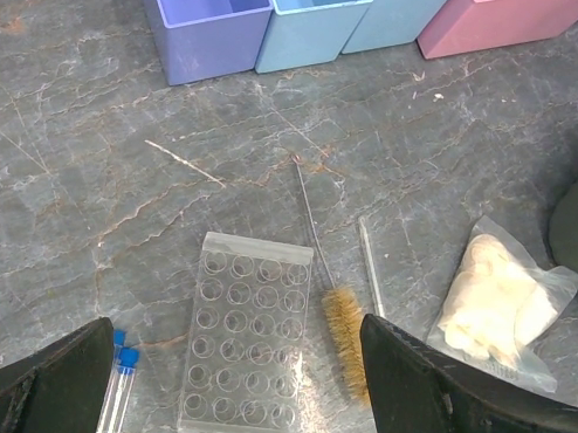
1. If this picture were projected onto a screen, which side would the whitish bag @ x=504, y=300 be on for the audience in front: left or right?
Right.
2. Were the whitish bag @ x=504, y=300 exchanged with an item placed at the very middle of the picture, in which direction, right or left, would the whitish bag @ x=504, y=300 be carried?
Left.
